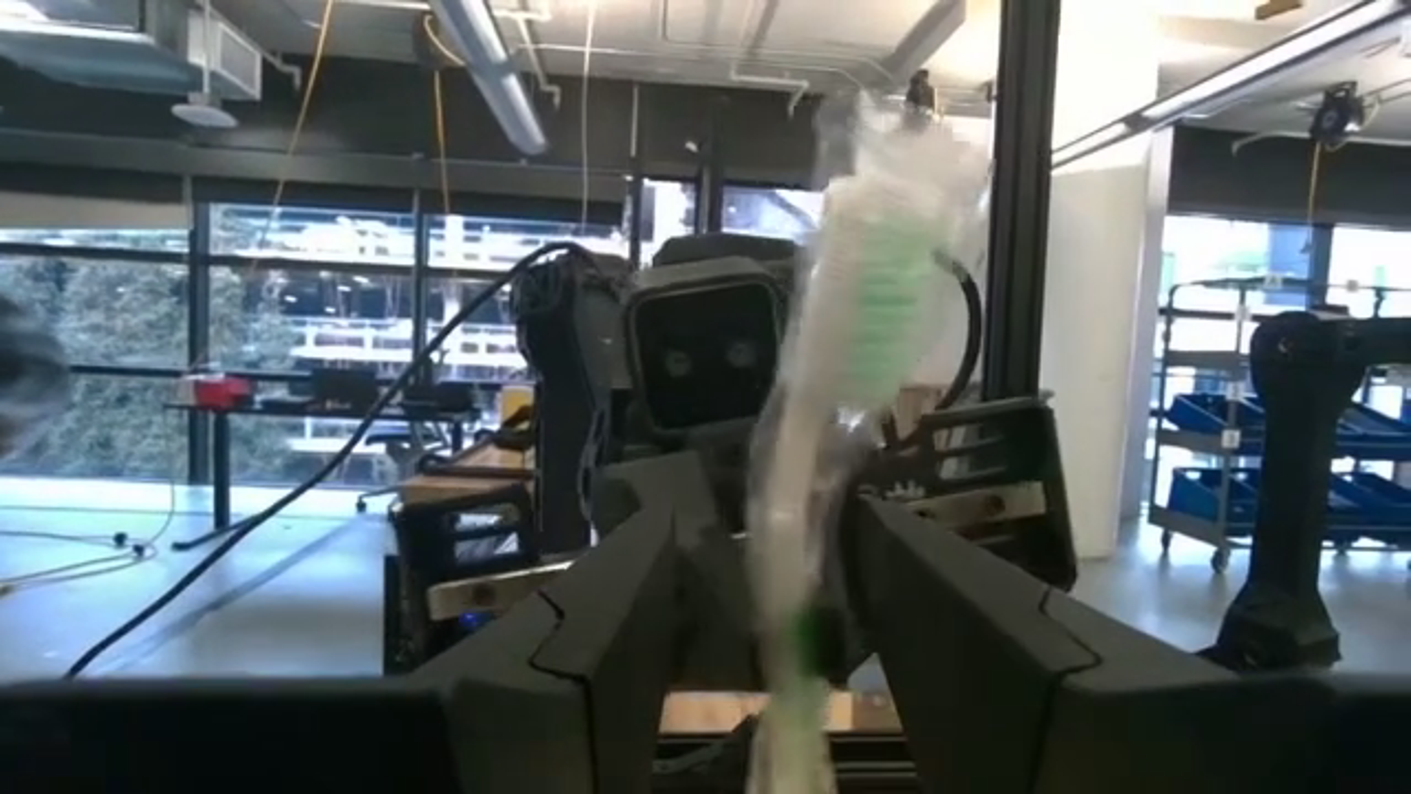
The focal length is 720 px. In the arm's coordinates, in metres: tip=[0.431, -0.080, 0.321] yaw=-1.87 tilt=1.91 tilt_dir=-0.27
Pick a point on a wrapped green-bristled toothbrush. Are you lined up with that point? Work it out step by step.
Wrapped green-bristled toothbrush: pixel (849, 376)
Going straight down, the gripper lands at: (776, 528)
Gap right in the picture ≈ 0.007 m
Gap up in the picture ≈ -0.010 m, after correcting for the viewing angle (in raw pixels, the point is above the landing spot)
Picture right, in the arm's axes = (cos(yaw), sin(yaw)) = (cos(-1.87), sin(-1.87)) = (-0.295, -0.956)
Picture up, in the arm's axes = (-sin(yaw), cos(yaw)) = (0.956, -0.295)
Move = gap right × picture right + gap up × picture up = 0.007 × (-0.295, -0.956) + (-0.010) × (0.956, -0.295) = (-0.012, -0.004) m
Target = tip + move = (0.431, -0.080) + (-0.012, -0.004) = (0.419, -0.084) m
Length of the move = √((-0.012)² + (-0.004)²) = 0.013 m
Lined up (within 0.02 m)? 0.013 < 0.02, so yes
